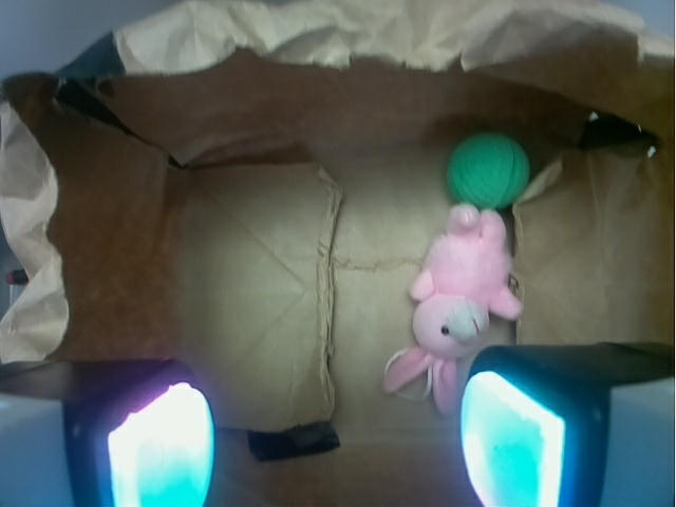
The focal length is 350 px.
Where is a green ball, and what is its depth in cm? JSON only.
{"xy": [486, 170], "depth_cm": 16.5}
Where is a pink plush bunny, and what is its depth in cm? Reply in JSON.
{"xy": [461, 300], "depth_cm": 16.4}
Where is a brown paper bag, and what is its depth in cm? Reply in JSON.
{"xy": [254, 285], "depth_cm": 20.0}
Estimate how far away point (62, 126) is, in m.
0.108
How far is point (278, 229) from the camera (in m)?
0.200
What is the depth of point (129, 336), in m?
0.176
